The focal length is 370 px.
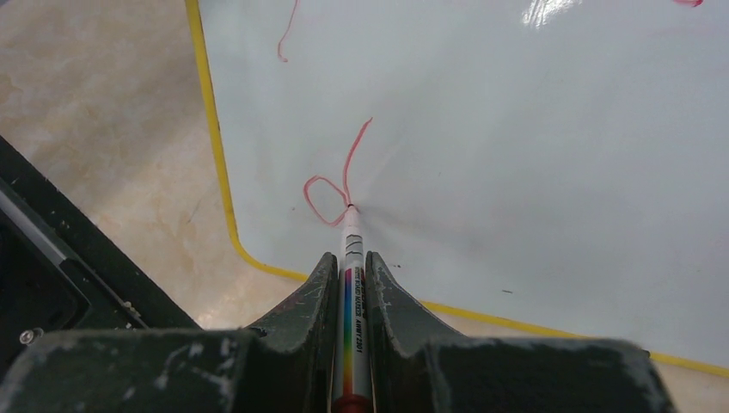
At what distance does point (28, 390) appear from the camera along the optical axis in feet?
0.101

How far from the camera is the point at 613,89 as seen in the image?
0.146 metres

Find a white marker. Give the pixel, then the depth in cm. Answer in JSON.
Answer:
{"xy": [353, 297], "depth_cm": 11.7}

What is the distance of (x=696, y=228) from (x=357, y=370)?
0.570 feet

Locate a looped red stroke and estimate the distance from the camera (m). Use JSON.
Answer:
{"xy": [330, 185], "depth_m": 0.202}

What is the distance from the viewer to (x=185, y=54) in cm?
36.2

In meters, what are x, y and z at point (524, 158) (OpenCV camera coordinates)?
(0.073, -0.023, 0.170)

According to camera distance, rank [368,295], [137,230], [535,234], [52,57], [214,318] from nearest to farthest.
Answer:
[368,295] → [535,234] → [214,318] → [137,230] → [52,57]

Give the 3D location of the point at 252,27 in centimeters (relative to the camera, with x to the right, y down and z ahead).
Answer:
(-5.1, -8.1, 16.6)

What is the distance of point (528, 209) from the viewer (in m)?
0.183

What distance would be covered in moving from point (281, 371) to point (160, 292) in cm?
28.5

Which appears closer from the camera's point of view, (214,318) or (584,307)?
(584,307)

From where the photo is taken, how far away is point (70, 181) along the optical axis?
32.3 centimetres

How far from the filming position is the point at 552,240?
0.189 metres

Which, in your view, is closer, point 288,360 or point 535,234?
point 288,360

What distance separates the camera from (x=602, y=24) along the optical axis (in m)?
0.136

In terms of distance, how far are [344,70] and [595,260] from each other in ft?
0.513

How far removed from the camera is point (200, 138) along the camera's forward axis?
1.071ft

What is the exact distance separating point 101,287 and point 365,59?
0.916 ft
